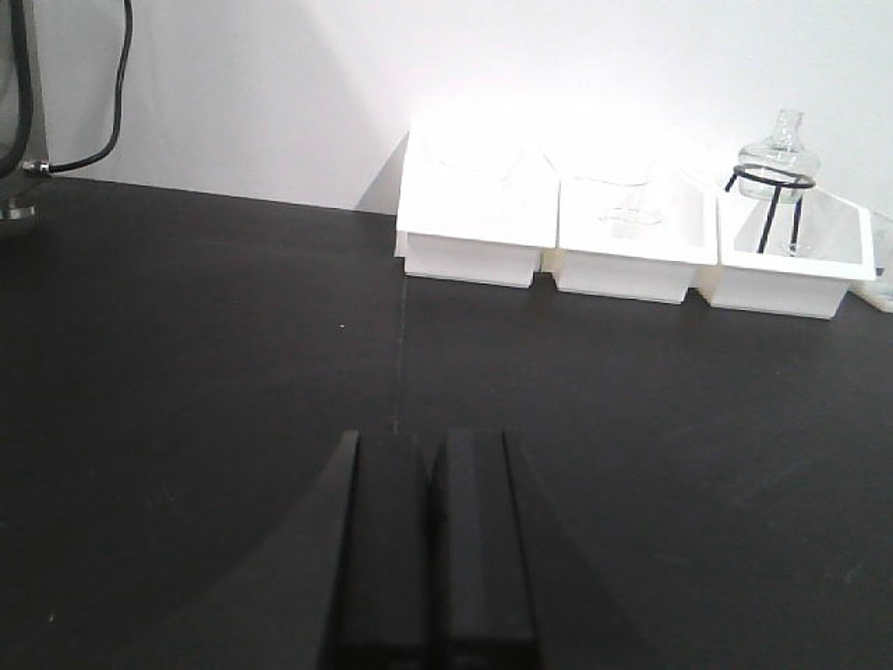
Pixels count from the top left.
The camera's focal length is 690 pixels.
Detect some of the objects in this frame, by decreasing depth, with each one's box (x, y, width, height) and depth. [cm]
1. white plastic bin: [395, 127, 163, 161], 82.8 cm
2. white plastic bin: [851, 214, 42, 99], 77.9 cm
3. white plastic bin: [699, 188, 176, 130], 72.7 cm
4. clear glass bottle: [738, 109, 82, 95], 70.8 cm
5. white plastic bin: [548, 168, 169, 136], 70.2 cm

